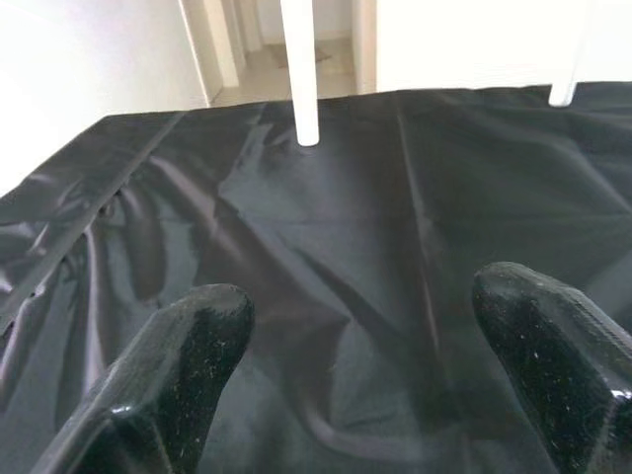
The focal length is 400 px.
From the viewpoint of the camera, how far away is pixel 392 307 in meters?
0.284

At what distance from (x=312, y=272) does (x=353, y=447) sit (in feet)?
0.437

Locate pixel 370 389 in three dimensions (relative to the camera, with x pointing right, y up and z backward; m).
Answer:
(0.030, -0.091, -0.238)

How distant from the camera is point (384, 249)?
1.089 ft

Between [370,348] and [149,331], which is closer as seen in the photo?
[149,331]

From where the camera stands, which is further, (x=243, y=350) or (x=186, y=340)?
(x=243, y=350)

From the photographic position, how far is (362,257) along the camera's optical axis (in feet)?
1.068

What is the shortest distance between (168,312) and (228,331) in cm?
1.6

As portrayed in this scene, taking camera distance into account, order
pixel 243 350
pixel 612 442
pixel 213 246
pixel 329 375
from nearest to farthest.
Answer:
1. pixel 612 442
2. pixel 243 350
3. pixel 329 375
4. pixel 213 246

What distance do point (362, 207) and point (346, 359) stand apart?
0.165 meters

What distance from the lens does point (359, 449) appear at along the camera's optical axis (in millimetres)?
214

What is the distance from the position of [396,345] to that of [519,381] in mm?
181

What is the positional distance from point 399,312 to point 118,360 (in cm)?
23.3

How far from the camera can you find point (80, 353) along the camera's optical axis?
26.5 centimetres

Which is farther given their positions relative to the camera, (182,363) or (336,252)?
(336,252)

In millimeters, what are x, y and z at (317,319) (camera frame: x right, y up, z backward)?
(-2, -58, -279)

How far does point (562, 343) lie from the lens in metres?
0.068

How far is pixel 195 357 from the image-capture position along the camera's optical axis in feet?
0.238

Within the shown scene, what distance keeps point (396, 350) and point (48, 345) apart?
23.5cm

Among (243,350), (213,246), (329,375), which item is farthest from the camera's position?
(213,246)

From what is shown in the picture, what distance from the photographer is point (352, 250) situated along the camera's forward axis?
33.3cm

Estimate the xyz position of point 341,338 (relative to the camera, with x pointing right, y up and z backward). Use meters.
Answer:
(0.014, -0.068, -0.266)

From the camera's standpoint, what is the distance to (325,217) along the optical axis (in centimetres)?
37.1
